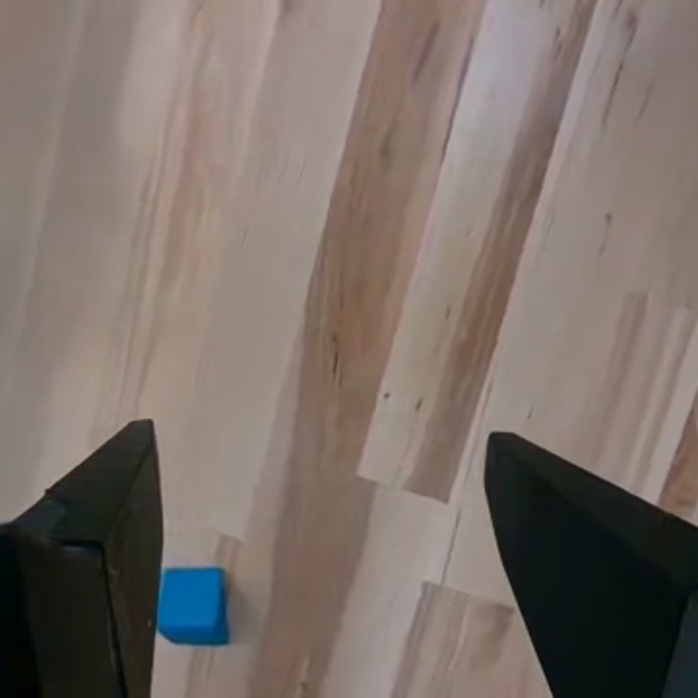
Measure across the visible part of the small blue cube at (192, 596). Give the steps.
Real size: about 3.6 cm
Endpoints: (192, 567), (192, 644)
Size in the image = 644 - 567 = 77 px
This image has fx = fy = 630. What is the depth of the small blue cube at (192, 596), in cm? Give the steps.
Depth = focal length * real size / size in the image = 630 * 3.6 / 77 = 29.5 cm
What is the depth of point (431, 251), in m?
0.276
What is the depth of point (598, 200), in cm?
26.4
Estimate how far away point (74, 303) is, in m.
0.302
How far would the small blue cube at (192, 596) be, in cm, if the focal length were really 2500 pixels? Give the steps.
Depth = focal length * real size / size in the image = 2500 * 3.6 / 77 = 116.9 cm
